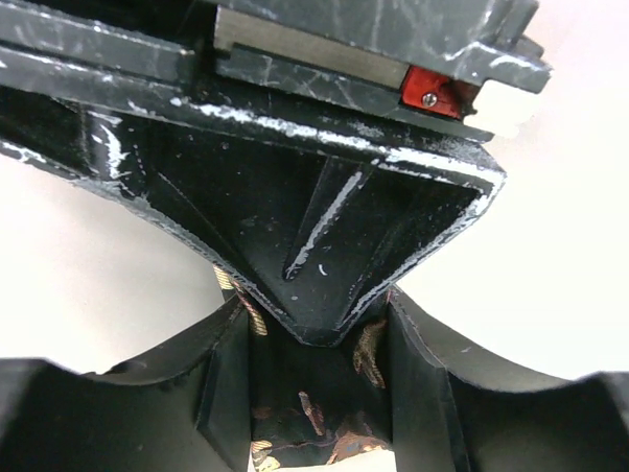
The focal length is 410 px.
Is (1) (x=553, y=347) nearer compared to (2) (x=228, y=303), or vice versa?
(2) (x=228, y=303)

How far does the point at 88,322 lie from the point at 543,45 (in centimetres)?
19.6

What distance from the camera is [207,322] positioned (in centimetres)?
10.4

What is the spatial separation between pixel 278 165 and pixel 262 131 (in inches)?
0.81

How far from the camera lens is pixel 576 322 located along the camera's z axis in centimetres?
14.9

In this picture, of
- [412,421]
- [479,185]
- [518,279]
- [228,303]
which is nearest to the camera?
[479,185]

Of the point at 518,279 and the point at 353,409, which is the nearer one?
the point at 353,409

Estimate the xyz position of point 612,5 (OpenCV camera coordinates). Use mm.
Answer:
(102, -79, 138)

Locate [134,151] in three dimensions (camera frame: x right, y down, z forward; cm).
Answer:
(-3.0, -1.4, 6.8)

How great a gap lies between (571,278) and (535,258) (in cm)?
1.5

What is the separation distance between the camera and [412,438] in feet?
0.33

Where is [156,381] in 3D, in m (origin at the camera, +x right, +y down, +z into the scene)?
(-0.024, 0.022, 0.061)

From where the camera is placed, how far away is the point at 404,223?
3.52 inches

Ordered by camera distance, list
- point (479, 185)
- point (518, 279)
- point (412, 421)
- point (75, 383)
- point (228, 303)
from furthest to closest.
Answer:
point (518, 279) > point (228, 303) > point (412, 421) > point (479, 185) > point (75, 383)

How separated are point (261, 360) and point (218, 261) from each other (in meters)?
0.04

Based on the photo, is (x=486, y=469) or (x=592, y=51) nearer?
(x=486, y=469)

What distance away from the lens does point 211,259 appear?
92 millimetres

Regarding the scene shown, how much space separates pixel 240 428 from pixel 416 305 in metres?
0.06

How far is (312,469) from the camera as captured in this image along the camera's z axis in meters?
0.16

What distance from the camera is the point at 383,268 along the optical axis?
0.325ft

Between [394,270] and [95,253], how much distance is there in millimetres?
118

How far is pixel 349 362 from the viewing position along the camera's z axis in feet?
0.39

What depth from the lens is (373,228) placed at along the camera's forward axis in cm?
9.3
